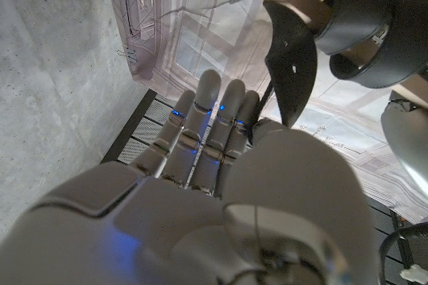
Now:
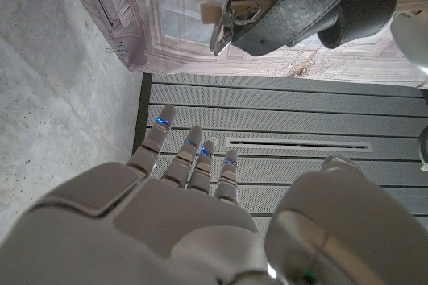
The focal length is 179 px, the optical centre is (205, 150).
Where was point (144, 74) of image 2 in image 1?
[149, 90]
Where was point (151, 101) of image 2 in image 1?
[146, 114]
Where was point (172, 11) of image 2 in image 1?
[189, 46]
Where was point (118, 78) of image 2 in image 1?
[122, 81]
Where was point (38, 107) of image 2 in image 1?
[13, 70]
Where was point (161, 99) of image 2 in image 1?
[157, 116]
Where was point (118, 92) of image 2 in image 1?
[116, 93]
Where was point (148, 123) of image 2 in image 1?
[135, 133]
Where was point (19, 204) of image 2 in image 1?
out of view
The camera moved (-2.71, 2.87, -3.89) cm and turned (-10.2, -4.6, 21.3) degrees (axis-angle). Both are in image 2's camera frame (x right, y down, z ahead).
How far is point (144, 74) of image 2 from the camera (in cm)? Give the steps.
In image 1: (149, 90)
Lens distortion: small, but non-square pixels can throw off triangulation
Estimated depth ~ 158.4 cm
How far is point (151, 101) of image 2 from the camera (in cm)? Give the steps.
In image 1: (146, 114)
Lens distortion: small
Without the rotation = (146, 114) rotated by (10.2, 4.6, -21.3) degrees = (144, 104)
Disparity in x = 144 - 151 = -7 px, too small to triangulate
Estimated depth ~ 150.3 cm
